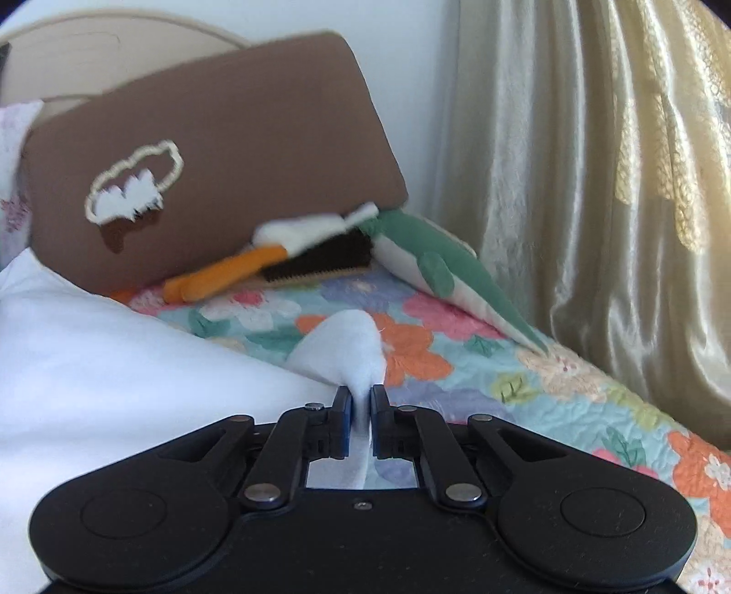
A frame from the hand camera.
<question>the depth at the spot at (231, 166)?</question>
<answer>417 mm</answer>
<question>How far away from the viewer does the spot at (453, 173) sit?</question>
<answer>816 mm</answer>
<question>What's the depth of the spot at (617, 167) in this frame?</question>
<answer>457 mm</answer>
